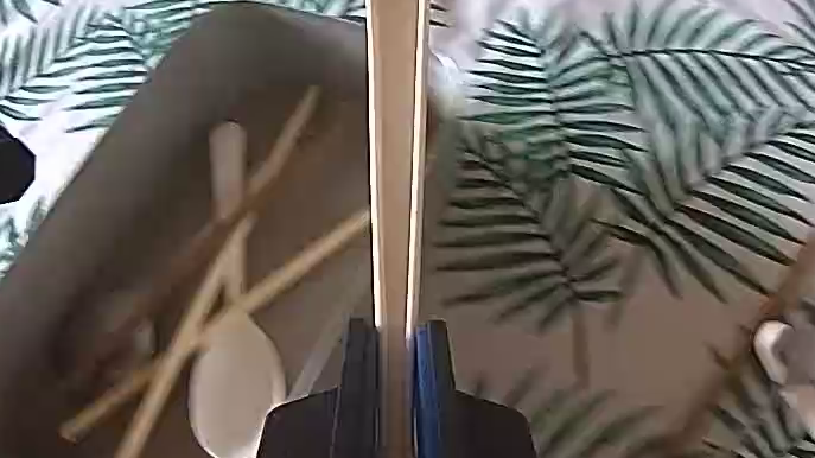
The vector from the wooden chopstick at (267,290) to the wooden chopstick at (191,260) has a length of 1.4 inches.
